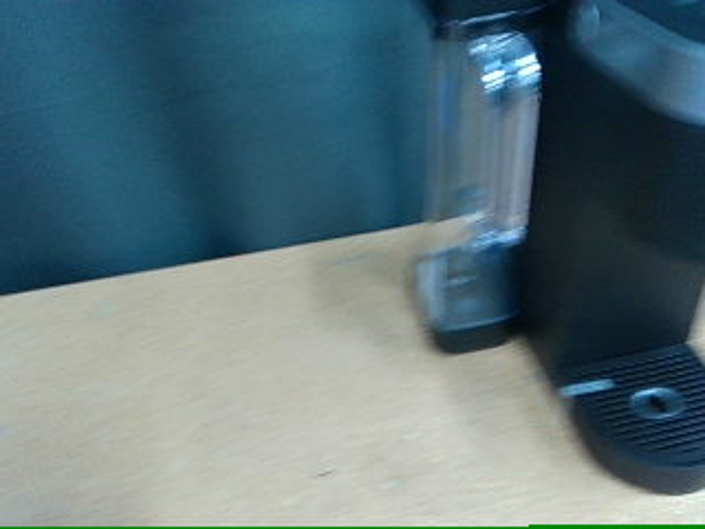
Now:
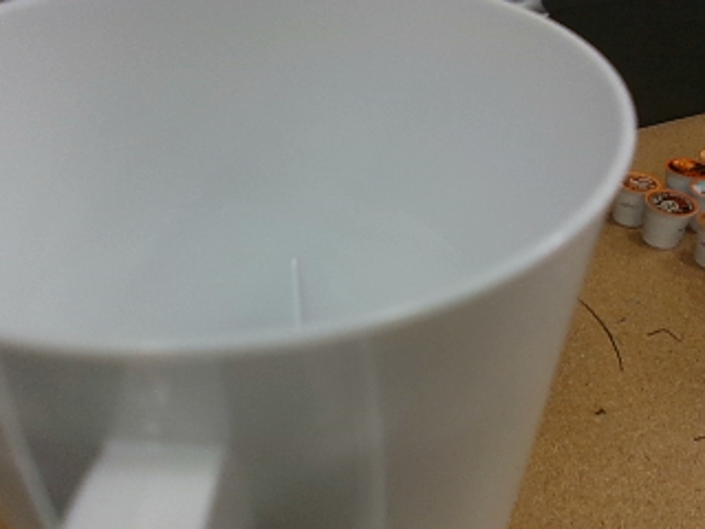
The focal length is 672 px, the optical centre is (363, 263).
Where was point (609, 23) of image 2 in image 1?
out of view
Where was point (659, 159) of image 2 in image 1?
out of view
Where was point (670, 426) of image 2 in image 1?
out of view
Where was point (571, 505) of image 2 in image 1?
out of view
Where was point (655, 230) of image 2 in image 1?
out of view
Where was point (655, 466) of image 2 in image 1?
out of view
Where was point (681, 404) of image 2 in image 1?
out of view
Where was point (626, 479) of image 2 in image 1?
out of view
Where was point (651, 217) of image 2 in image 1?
out of view
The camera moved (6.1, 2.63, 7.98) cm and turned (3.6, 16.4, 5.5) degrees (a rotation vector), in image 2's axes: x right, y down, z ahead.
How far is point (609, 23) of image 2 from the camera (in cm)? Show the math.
In image 1: out of view, so can't triangulate
Depth by eye ≈ 82.9 cm
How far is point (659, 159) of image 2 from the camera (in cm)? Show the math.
In image 1: out of view, so can't triangulate
Depth by eye ≈ 84.1 cm
